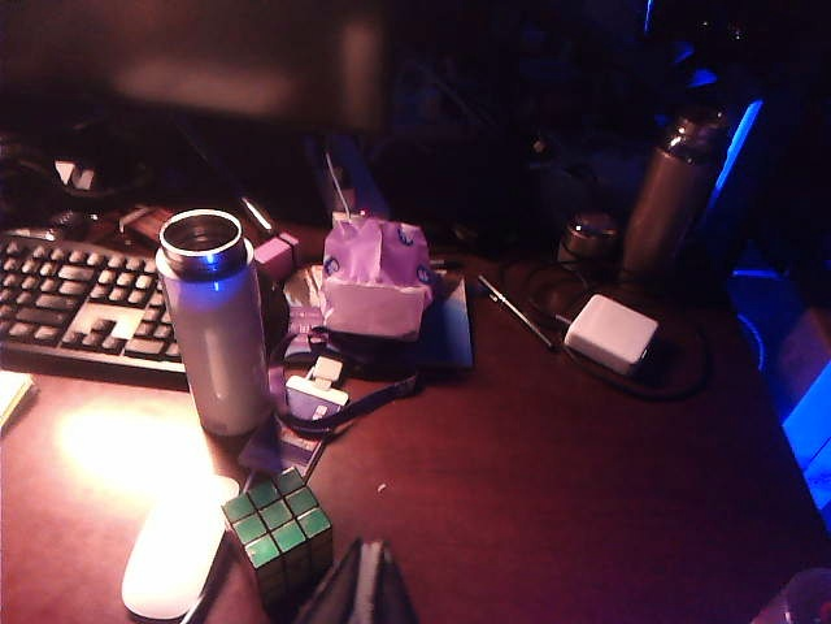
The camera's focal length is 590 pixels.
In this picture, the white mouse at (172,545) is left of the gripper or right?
left

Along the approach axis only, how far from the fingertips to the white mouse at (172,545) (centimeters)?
23.1 cm

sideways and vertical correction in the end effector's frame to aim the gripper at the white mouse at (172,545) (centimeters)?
17.9 cm left, then 27.9 cm down

